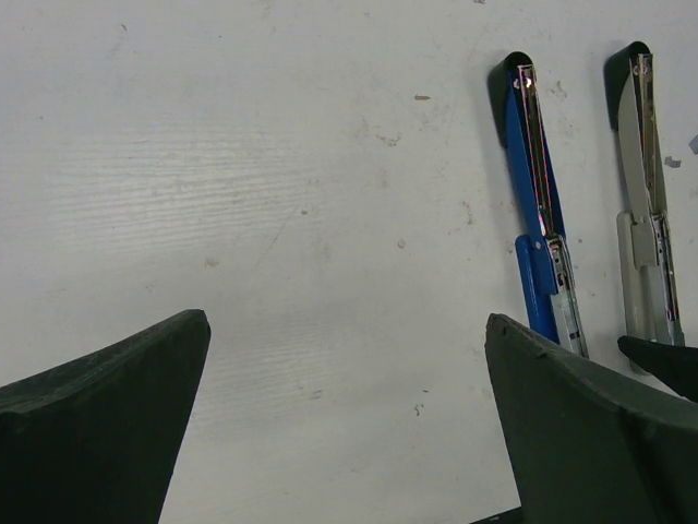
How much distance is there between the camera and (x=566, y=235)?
0.40 meters

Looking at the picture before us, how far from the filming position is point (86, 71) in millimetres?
290

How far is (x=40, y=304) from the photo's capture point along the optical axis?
0.29 meters

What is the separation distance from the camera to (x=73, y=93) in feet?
0.95

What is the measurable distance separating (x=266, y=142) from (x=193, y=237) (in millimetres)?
80

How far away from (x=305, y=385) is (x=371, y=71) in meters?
0.23

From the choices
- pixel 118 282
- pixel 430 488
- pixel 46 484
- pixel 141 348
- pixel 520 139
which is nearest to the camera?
pixel 46 484

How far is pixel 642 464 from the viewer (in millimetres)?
64

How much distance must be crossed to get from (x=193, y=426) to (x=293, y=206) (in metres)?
0.16

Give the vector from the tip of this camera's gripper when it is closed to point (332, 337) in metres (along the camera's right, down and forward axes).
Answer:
(-0.011, 0.036, 0.195)

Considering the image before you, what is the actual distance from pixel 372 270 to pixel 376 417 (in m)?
0.11

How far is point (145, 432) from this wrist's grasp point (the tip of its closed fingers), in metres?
0.07

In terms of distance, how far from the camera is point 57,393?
3.23 inches

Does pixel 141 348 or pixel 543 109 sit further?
pixel 543 109

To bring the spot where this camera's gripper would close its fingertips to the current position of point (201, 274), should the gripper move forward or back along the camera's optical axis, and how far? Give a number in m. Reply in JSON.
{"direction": "forward", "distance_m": 0.167}

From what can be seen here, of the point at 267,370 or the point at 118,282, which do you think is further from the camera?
the point at 267,370

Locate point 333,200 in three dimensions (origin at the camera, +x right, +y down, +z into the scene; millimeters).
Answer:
(-11, -44, 338)

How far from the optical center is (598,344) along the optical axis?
1.356 feet

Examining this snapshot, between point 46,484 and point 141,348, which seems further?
point 141,348

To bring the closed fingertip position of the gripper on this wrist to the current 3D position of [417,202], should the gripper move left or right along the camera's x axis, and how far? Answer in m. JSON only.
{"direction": "right", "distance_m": 0.053}

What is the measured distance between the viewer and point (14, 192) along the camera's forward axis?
0.28 m

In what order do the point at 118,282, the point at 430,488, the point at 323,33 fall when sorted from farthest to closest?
1. the point at 430,488
2. the point at 323,33
3. the point at 118,282

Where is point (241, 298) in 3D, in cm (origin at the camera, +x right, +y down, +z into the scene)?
(-7.3, 2.5, 32.4)

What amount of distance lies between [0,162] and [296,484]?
0.28 metres

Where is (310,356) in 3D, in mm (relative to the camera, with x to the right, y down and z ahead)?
(-28, 68, 340)

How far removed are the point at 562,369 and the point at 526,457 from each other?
3.0 cm

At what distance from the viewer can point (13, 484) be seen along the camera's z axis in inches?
2.70
